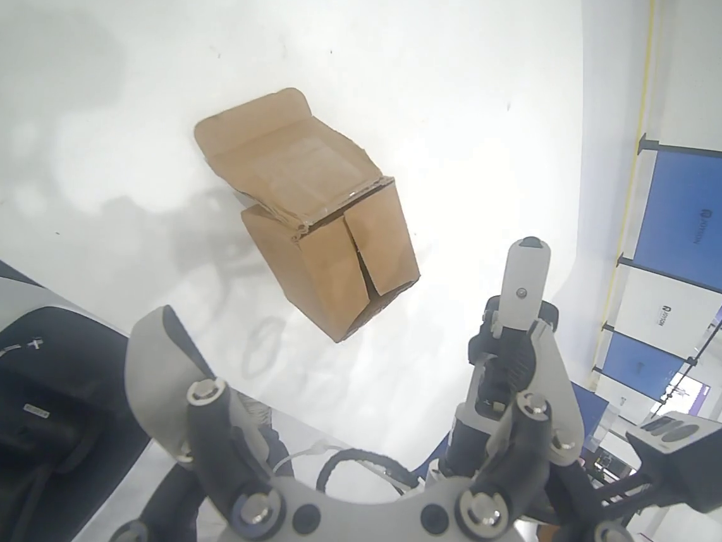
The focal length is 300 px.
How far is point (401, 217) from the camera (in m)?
0.198
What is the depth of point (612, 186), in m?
2.522
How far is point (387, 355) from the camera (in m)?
0.383
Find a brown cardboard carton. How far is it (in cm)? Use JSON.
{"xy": [325, 222], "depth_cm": 16.6}
